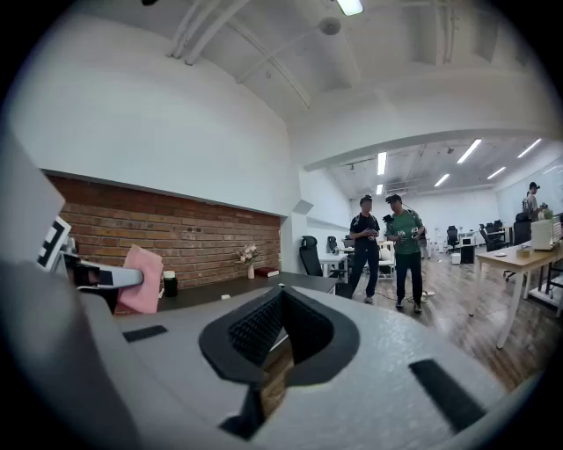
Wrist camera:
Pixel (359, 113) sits 131cm from the camera.
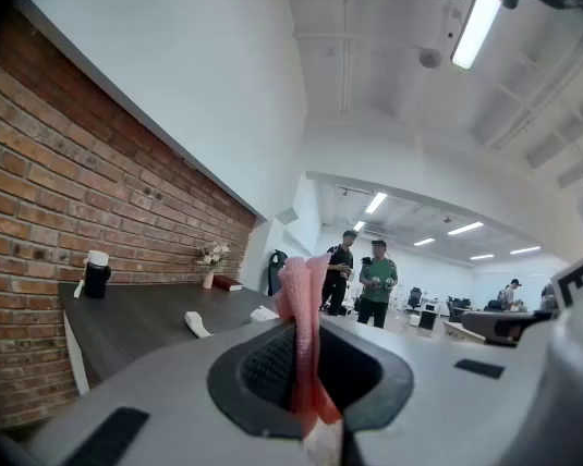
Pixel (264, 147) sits 125cm from the camera.
